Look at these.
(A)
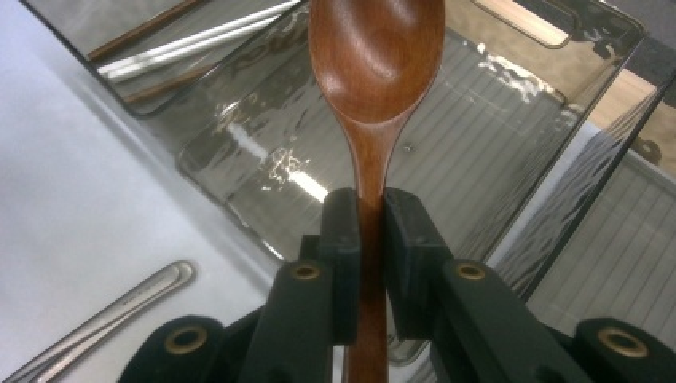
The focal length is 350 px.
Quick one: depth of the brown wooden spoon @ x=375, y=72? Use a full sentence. The brown wooden spoon @ x=375, y=72 sits 3 in from the camera.
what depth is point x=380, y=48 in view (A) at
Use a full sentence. In camera coordinates, point x=380, y=48 in view (A) has a depth of 3 in.
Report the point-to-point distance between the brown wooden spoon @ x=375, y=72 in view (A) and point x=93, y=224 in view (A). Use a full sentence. distance from the brown wooden spoon @ x=375, y=72 in view (A) to point x=93, y=224 in view (A) is roughly 10 in
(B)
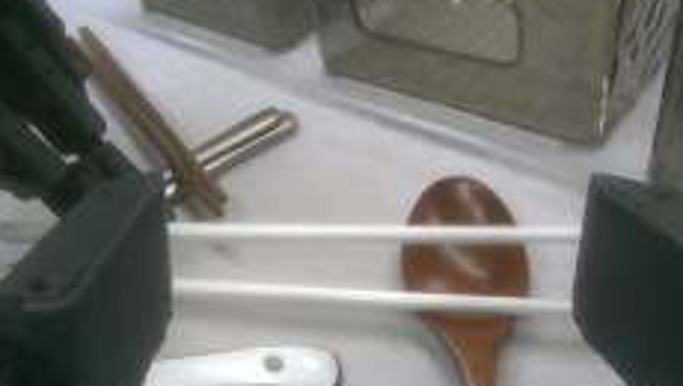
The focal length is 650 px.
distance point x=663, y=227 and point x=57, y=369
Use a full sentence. The distance of point x=663, y=227 from point x=57, y=369 is about 3 in.
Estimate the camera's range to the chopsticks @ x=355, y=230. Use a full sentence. The estimated depth of the chopsticks @ x=355, y=230 from the camera is 10 in.
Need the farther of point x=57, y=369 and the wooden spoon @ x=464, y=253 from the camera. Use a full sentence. Between point x=57, y=369 and the wooden spoon @ x=464, y=253, the object deeper in the scene is the wooden spoon @ x=464, y=253.
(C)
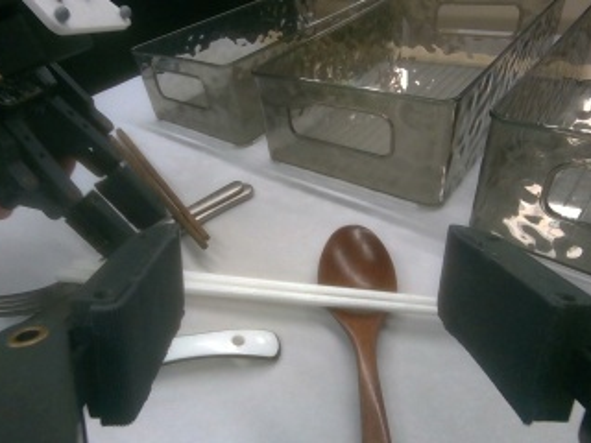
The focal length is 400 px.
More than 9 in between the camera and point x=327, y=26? Yes.
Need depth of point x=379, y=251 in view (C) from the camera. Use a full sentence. From the lens, point x=379, y=251 in view (C) is about 9 in away.
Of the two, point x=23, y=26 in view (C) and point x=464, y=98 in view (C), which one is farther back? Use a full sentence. Given point x=23, y=26 in view (C) and point x=464, y=98 in view (C), the farther one from the lens is point x=464, y=98 in view (C).
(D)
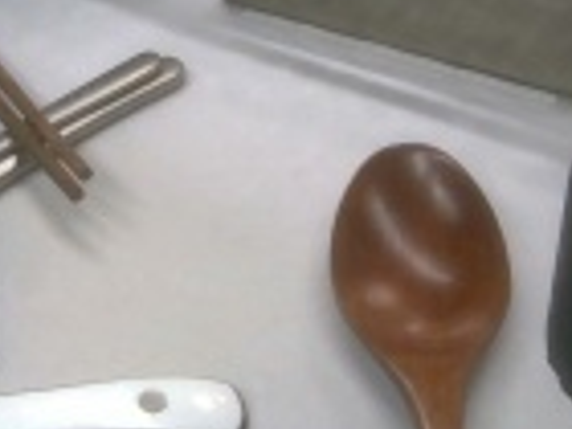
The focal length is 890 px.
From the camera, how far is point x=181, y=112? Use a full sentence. Seen from the camera, point x=181, y=112 lies at a depth of 11 in.
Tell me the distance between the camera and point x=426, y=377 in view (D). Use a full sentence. Looking through the camera, point x=426, y=377 in view (D) is about 8 in away.
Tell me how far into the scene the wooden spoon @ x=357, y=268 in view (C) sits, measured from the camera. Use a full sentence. Relative to the camera, the wooden spoon @ x=357, y=268 in view (C) sits at a depth of 8 in.
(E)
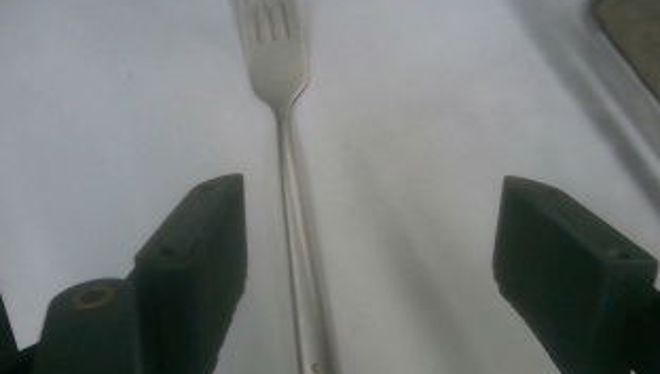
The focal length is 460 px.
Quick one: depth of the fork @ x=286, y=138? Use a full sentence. The distance from the camera to the fork @ x=286, y=138 is 7 in.
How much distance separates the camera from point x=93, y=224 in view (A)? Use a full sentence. The depth at point x=93, y=224 in view (A) is 10 in.
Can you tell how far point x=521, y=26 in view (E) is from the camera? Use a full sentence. Relative to the camera, point x=521, y=26 in view (E) sits at a depth of 7 in.
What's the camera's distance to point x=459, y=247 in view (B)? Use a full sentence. The estimated depth of point x=459, y=247 in view (B) from the camera is 8 in.
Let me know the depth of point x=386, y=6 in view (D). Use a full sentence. The picture puts point x=386, y=6 in view (D) at a depth of 11 in.
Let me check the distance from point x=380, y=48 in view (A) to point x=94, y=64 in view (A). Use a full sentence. The segment joining point x=380, y=48 in view (A) and point x=94, y=64 in view (A) has a length of 12 in.
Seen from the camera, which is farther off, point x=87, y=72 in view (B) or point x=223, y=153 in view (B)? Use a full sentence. When point x=87, y=72 in view (B) and point x=223, y=153 in view (B) are compared by camera distance, the farther is point x=223, y=153 in view (B).
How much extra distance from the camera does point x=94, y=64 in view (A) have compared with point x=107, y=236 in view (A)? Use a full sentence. Along the viewing axis, point x=94, y=64 in view (A) lies beyond point x=107, y=236 in view (A) by 2 in.
